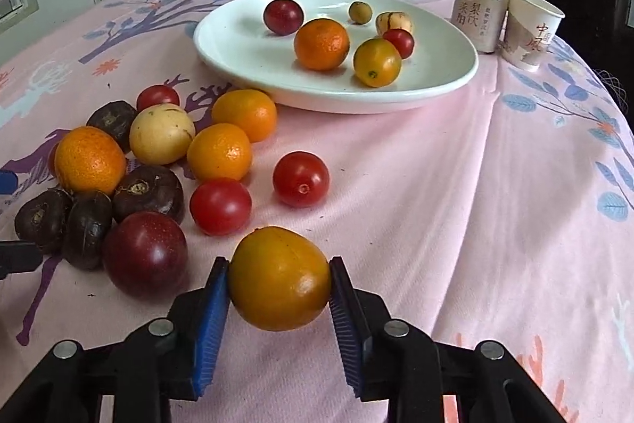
Comparing closeness to the camera, which of these claims is a mistake: the paper cup is nearer or the yellow-orange fruit at [278, 279] is nearer?
the paper cup is nearer

Pushing a blind up over this picture from the bottom, which disappears first: the paper cup or the yellow-orange fruit at [278, 279]?
the yellow-orange fruit

Would you need to subtract from the paper cup's x-coordinate to reach the centre's x?
yes

To get the paper cup sliding away from the yellow-orange fruit at [278, 279], which side of it do I hit, right or left, camera view?
left

In a depth map where nearer surfaces are rendered brighter, which of the paper cup or the yellow-orange fruit at [278, 279] would appear darker?
the paper cup

